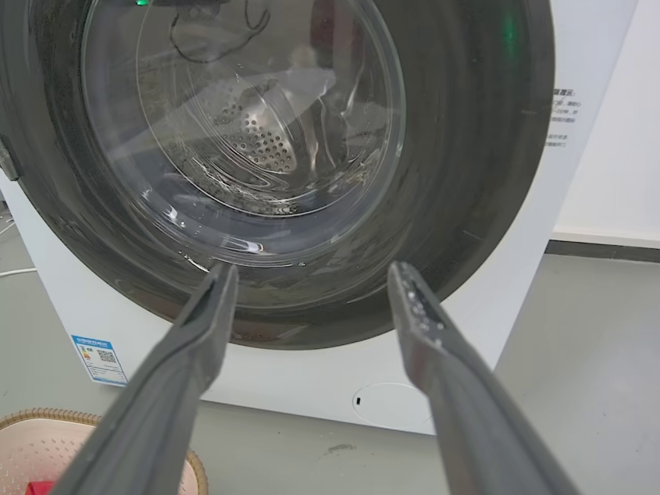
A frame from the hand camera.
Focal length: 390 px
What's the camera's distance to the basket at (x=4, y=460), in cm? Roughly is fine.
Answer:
43 centimetres.
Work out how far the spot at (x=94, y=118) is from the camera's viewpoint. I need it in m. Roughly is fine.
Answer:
0.36 metres.
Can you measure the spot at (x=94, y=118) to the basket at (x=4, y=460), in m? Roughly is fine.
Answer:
0.43 metres.
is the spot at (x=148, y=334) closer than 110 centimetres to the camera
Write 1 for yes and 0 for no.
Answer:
1
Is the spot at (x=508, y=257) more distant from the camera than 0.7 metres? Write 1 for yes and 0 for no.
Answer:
0
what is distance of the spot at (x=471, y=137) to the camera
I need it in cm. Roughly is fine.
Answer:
30 centimetres.
